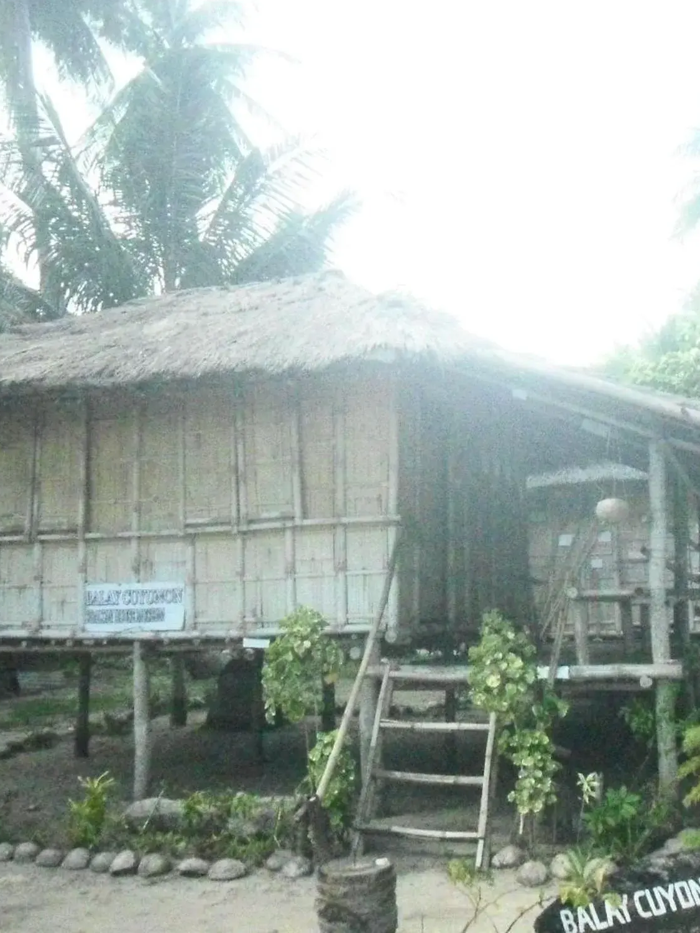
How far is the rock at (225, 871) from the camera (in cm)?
710.9
